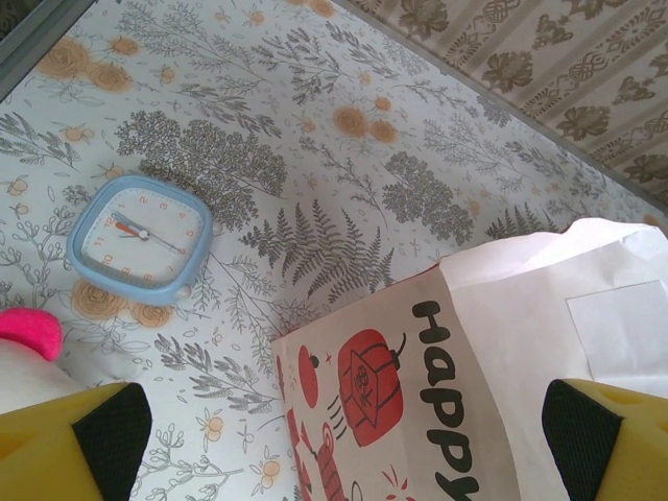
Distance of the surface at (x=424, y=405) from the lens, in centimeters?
13.6 centimeters.
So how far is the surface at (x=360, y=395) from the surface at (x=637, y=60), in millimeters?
562 millimeters.
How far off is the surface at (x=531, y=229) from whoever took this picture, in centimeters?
51.8 centimeters.
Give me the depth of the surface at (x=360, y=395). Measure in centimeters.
17.7 centimeters.
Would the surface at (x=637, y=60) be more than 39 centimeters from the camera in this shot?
Yes.
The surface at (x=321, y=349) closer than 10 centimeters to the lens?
No.
